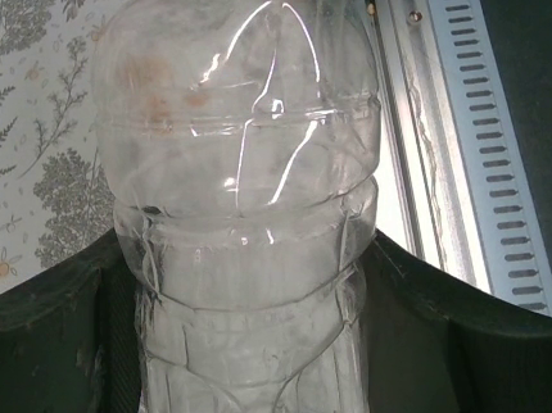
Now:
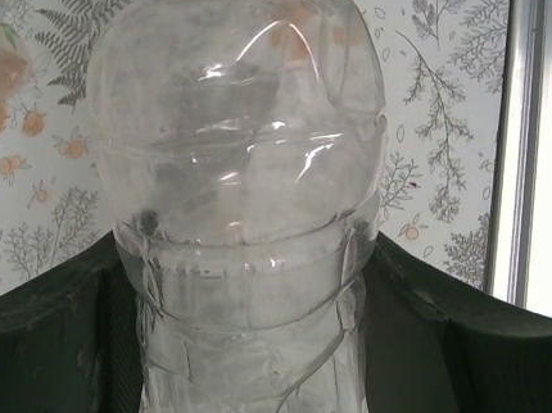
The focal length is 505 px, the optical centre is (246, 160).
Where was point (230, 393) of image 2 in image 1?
moved
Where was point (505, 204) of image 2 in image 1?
hidden
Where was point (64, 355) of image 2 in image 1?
on the gripper
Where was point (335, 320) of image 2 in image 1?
moved
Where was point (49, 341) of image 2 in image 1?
on the gripper
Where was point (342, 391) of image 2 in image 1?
moved
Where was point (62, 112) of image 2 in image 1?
out of view
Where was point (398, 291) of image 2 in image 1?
on the gripper
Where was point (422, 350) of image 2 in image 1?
on the gripper
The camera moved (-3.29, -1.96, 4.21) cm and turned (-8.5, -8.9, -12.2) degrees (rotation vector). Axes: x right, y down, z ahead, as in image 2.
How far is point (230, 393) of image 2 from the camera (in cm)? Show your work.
Same point in image 1: it moved, so can't triangulate
Depth ≈ 9.5 cm
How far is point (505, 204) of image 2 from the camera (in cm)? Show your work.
Same point in image 1: hidden, so can't triangulate
Depth ≈ 30.6 cm
